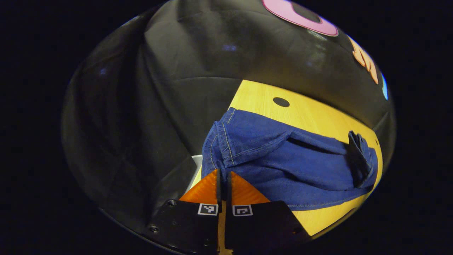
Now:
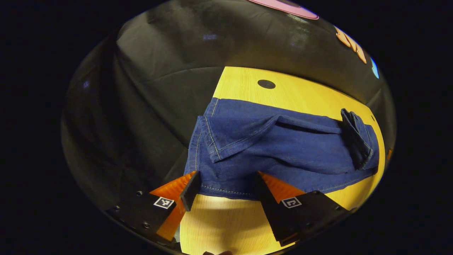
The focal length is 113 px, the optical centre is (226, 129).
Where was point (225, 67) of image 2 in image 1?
[243, 80]
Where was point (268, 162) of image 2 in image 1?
[276, 174]
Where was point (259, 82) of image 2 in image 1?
[274, 99]
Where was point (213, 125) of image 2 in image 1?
[229, 131]
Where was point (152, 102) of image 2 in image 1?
[166, 103]
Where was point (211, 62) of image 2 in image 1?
[230, 73]
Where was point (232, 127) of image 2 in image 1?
[247, 136]
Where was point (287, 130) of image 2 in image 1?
[297, 146]
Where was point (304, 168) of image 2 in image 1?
[309, 183]
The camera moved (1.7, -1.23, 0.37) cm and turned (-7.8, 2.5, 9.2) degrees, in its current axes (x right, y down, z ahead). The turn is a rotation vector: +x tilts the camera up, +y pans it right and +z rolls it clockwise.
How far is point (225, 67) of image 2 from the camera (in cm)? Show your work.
Same point in image 1: (243, 80)
Lens distortion: too large to triangulate
Depth ≈ 39.1 cm
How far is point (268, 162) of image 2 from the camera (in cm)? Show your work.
Same point in image 1: (276, 174)
Lens distortion: too large to triangulate
Depth ≈ 15.5 cm
